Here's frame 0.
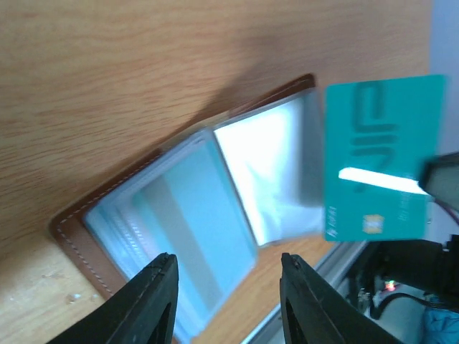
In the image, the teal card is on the right.
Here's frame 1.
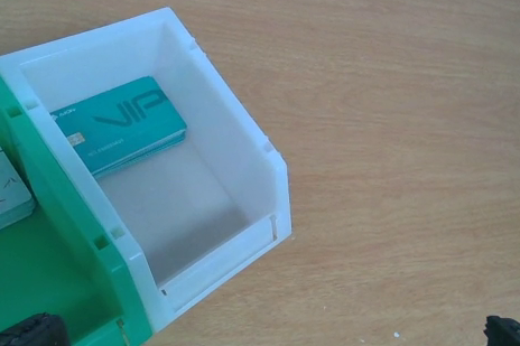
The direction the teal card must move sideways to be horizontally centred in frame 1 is right.
